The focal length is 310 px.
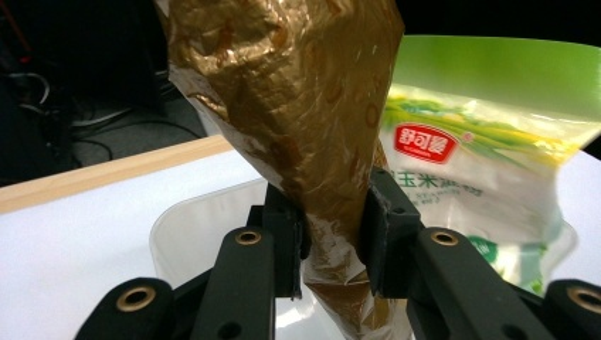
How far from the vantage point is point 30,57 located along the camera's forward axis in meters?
1.275

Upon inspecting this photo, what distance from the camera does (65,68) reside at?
4.445 ft

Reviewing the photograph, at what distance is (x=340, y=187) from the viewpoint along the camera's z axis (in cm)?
7.8

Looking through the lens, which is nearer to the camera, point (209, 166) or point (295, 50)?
point (295, 50)

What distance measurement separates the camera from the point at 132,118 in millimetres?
1518

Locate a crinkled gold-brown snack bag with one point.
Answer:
(298, 121)

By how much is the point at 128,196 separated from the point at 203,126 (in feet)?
4.089

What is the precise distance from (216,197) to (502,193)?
0.536ft

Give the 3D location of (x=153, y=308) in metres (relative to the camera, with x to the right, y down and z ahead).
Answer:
(-0.026, 0.024, 0.054)

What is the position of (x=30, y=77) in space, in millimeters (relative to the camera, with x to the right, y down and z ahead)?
(-1064, -367, 1203)

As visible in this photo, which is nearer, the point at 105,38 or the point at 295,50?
the point at 295,50

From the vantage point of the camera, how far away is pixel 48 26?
1.239m

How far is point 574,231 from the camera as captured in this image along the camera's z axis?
28.9 centimetres

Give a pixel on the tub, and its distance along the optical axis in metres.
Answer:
(183,227), 0.196 metres

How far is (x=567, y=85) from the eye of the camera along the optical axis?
137mm

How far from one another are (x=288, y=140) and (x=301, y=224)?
0.026 meters

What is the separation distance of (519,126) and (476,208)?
0.184 ft

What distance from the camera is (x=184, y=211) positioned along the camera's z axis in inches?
7.59

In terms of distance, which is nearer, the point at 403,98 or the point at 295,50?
the point at 295,50
